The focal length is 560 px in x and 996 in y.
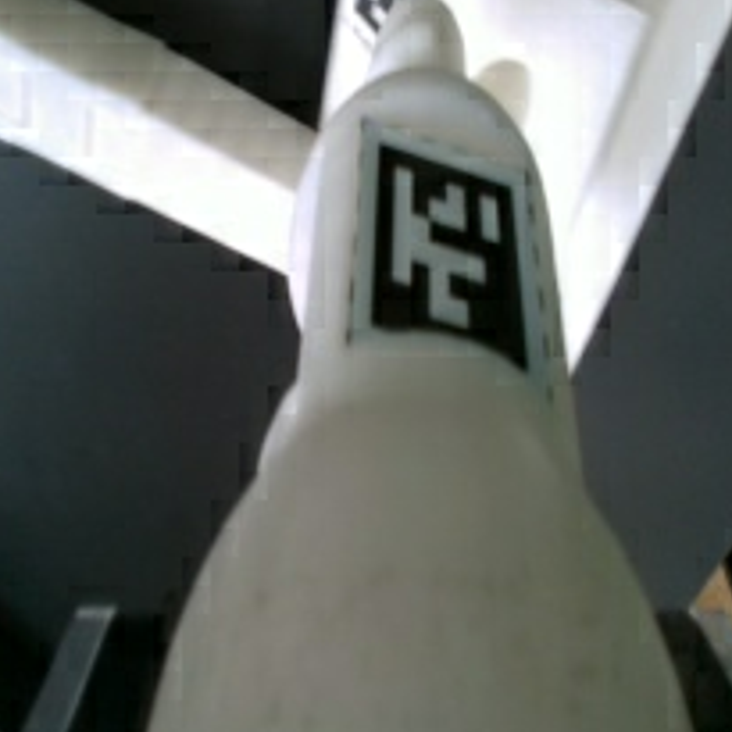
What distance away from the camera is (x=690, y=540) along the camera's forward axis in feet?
1.02

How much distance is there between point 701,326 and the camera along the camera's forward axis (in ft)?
0.85

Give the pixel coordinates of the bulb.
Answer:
(401,458)

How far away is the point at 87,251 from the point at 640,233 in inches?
9.18

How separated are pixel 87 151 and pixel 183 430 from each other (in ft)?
0.34

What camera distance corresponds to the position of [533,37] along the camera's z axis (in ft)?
0.58

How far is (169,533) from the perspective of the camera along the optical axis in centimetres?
30.0

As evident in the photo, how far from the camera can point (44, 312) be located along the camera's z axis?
0.812ft

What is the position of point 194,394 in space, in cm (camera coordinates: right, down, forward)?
(-8.1, 0.8, 26.6)

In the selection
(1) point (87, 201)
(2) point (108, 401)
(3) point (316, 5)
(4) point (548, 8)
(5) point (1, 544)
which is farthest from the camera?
(5) point (1, 544)

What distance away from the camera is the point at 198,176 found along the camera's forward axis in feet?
0.63

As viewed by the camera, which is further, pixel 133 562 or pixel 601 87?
pixel 133 562

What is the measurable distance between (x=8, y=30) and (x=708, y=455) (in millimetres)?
318

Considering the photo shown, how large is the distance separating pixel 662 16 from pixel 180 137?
0.511 ft

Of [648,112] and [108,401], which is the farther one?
[108,401]

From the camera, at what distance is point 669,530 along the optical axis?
308 millimetres

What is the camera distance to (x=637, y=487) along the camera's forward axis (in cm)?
29.6

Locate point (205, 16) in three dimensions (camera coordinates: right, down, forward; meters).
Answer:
(-0.058, -0.071, 0.202)
